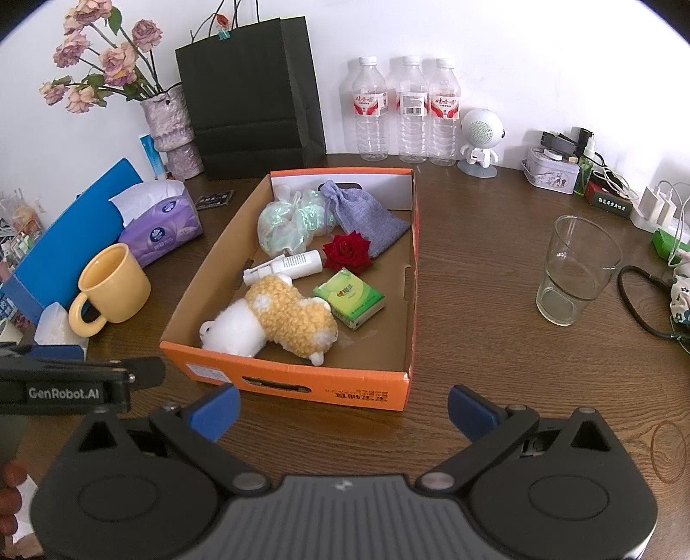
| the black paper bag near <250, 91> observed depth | 45.3 cm |
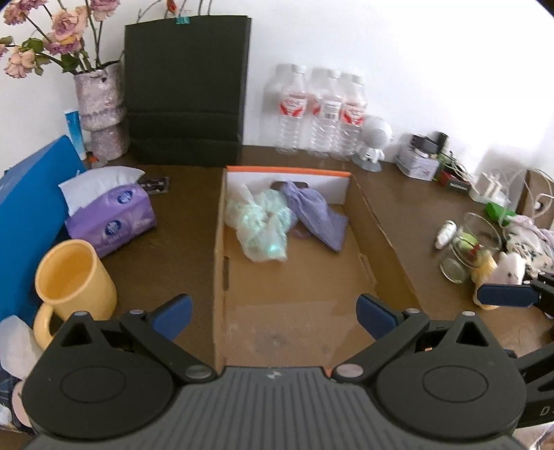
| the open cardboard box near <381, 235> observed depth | 34.3 cm |
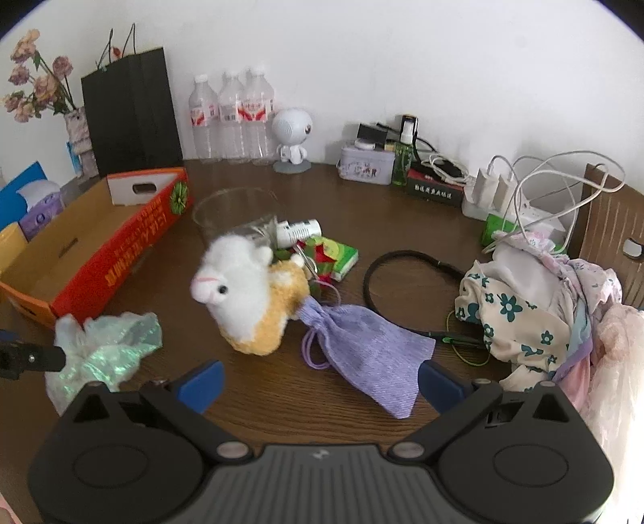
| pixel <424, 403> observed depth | 24.2 cm |
